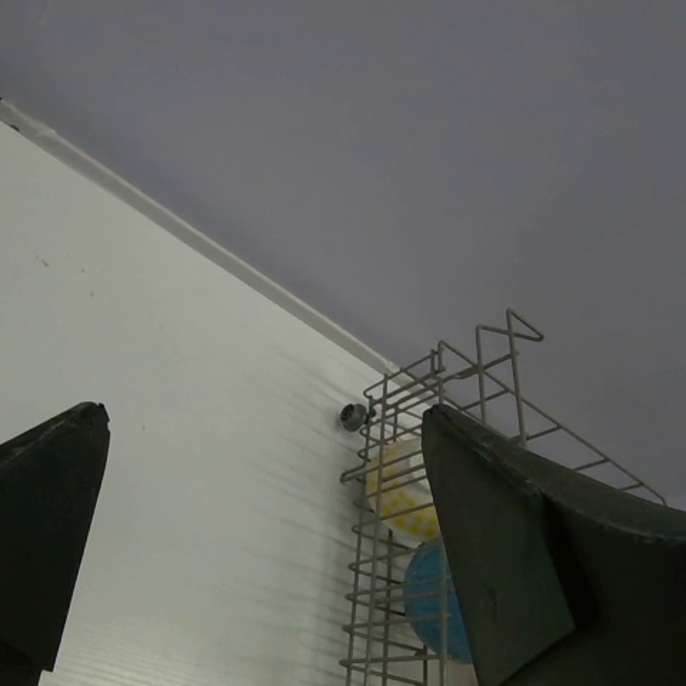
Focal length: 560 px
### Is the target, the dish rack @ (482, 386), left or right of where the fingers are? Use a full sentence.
To grasp the dish rack @ (482, 386), the jaws have to slide right.

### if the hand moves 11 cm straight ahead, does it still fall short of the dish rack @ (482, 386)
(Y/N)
Y.

